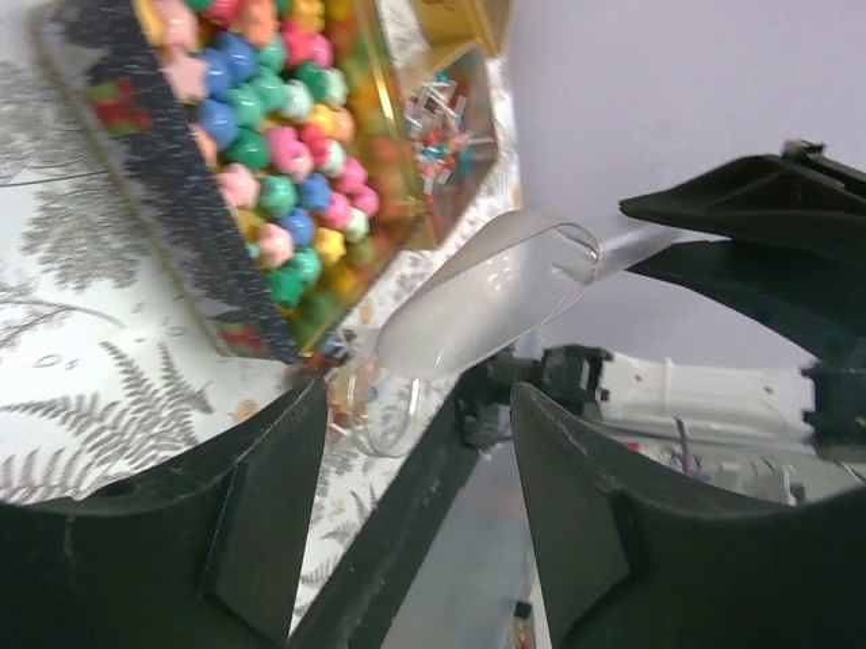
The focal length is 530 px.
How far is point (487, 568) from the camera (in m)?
0.730
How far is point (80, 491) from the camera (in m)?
0.216
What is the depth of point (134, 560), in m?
0.052
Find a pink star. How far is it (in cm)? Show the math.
Location: (184, 70)
Edges: (185, 52), (185, 102)
Apparent size = 102 - 52 = 50 px
True size ≈ 2.1 cm
Depth = focal length * true size / apparent size = 530 * 2.1 / 50 = 22.3 cm
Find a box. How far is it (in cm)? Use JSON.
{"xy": [449, 20], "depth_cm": 45.5}
